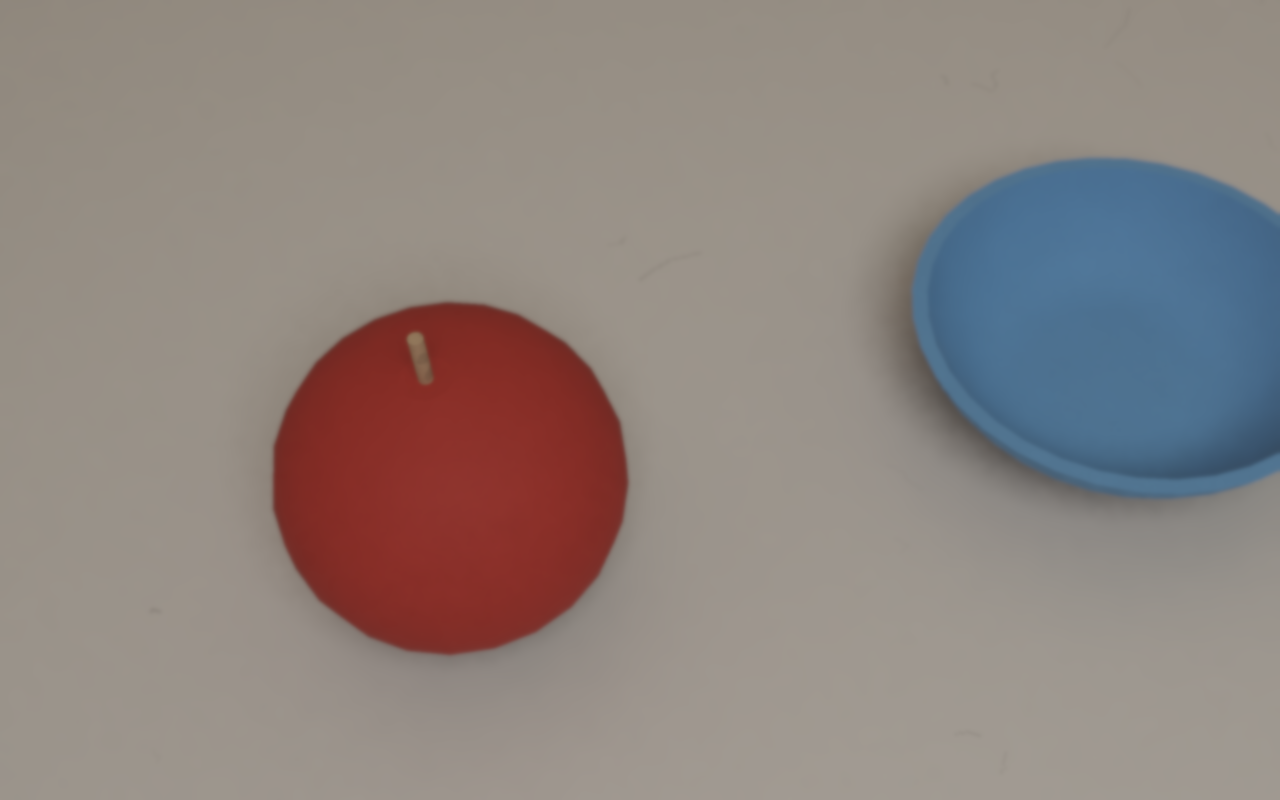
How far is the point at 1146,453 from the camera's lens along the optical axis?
0.282m

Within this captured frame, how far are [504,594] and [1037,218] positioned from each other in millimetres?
145

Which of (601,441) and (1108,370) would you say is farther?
(1108,370)

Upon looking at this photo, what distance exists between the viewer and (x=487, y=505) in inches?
8.96

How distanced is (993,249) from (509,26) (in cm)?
14.3

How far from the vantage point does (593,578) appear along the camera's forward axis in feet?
0.827

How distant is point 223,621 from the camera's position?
0.898 ft

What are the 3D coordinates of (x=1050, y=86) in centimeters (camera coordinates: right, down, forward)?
(9.9, -7.5, 35.1)

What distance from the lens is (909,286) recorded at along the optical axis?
0.315 metres

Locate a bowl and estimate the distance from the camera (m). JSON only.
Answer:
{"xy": [1111, 325], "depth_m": 0.301}

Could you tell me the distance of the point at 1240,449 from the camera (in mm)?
275

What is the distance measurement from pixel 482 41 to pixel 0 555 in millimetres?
171

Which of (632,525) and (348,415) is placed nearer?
(348,415)

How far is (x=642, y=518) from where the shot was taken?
0.283 m

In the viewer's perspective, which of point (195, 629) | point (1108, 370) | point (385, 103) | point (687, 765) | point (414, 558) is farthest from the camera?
point (385, 103)

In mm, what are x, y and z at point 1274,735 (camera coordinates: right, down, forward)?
(109, 58, 251)

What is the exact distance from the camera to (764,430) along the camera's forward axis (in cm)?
29.4
